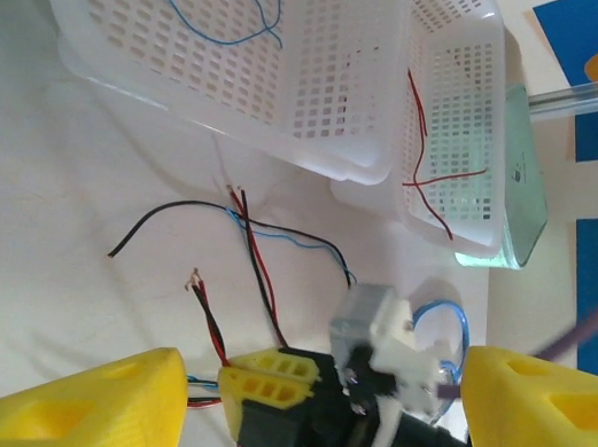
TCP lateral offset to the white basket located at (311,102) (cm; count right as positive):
-0.8
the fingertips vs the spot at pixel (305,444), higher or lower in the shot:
higher
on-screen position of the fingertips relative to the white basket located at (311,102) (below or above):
below
